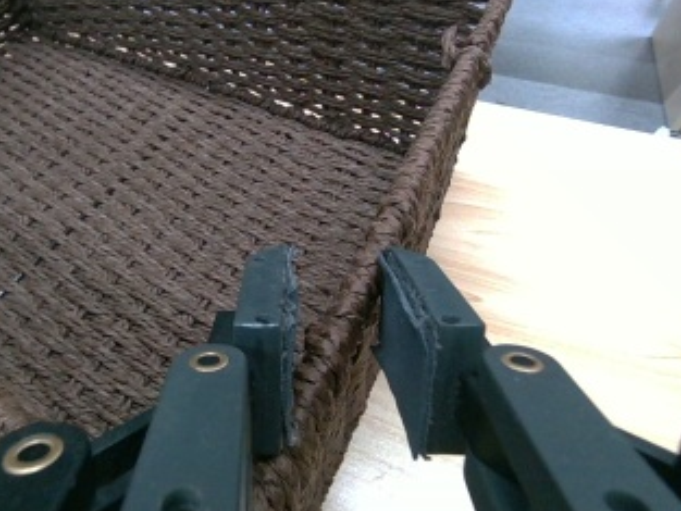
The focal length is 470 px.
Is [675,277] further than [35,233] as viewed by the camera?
Yes

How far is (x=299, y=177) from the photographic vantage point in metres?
0.276

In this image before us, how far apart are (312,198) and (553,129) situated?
0.628ft

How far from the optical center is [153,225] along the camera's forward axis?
0.247m

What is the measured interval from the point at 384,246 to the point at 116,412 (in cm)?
14.2

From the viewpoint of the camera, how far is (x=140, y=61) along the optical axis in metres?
0.332

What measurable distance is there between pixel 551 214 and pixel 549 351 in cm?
9.5

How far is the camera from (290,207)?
261 millimetres

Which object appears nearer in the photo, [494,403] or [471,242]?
[494,403]

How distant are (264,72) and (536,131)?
192 mm

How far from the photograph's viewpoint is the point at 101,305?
0.215 metres

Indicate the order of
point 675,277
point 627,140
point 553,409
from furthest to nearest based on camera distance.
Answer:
point 627,140, point 675,277, point 553,409

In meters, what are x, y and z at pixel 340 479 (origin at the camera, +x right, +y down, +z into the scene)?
(0.000, 0.089, 0.189)

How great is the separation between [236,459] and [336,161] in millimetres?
247

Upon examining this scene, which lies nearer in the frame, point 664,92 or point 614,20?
point 664,92

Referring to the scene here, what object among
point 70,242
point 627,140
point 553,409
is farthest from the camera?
point 627,140

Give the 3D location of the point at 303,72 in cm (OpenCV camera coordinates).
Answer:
(-2.3, -11.3, 29.0)

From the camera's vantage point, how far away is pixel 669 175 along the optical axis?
1.051ft

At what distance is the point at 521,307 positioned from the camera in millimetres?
249

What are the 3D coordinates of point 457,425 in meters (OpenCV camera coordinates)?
(0.019, 0.028, 0.080)

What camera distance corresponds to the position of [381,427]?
8.04 inches

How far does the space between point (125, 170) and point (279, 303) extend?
9.12 inches

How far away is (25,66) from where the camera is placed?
328mm
